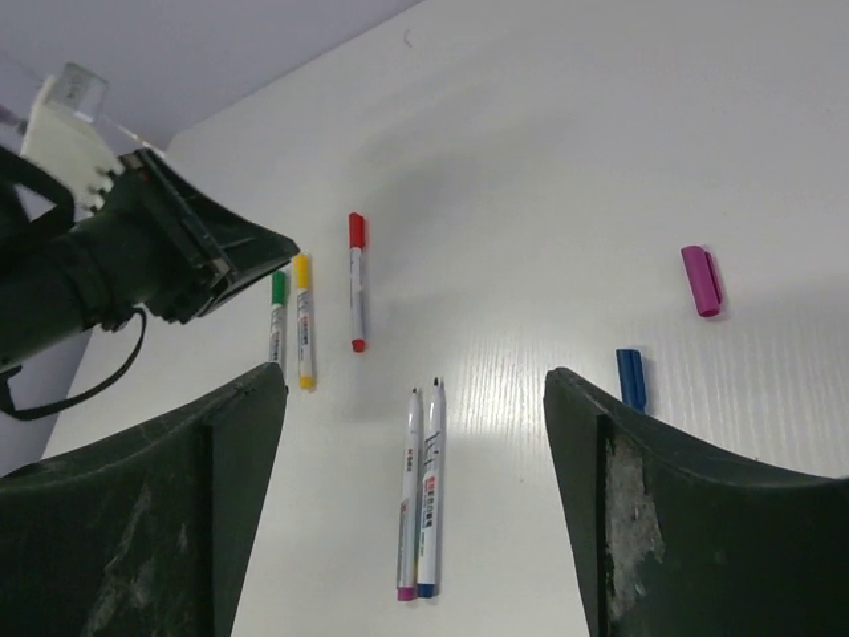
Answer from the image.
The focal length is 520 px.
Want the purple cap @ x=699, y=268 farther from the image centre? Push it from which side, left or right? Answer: left
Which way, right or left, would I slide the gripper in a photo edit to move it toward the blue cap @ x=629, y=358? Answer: right
